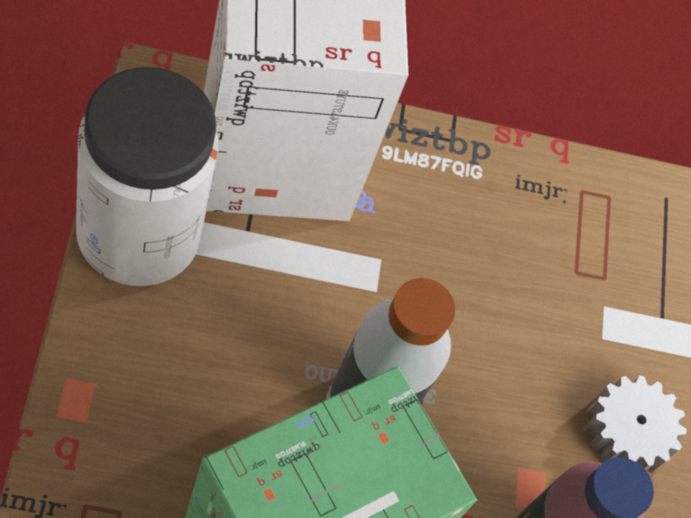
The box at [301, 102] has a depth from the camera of 71.3cm.
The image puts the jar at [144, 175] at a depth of 67.7cm.
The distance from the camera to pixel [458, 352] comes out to 80.7cm.
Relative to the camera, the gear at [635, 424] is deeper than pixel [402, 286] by 12.2cm.
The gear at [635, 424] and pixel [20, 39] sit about 108.5cm from each other.
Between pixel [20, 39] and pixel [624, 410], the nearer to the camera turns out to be pixel [624, 410].
